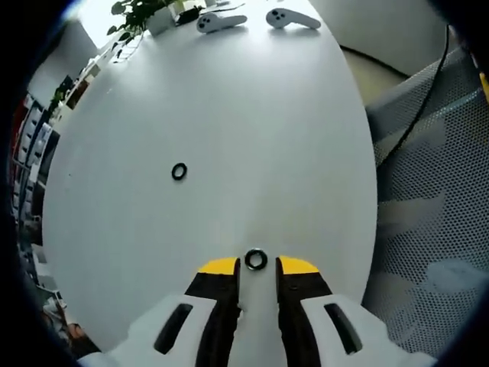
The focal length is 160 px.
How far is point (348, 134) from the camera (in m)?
0.153
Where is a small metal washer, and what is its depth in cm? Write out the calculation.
Position in the image: (256, 258)
Edges: (244, 259), (267, 259)
Size in the image = 267 - 244 = 23 px
Actual size ~ 1.9 cm
Distance = focal length * actual size / size in the image = 160 * 1.9 / 23 = 13.2 cm
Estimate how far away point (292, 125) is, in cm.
16.1
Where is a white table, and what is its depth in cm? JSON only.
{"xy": [229, 115], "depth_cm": 17.1}
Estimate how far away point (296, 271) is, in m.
0.084
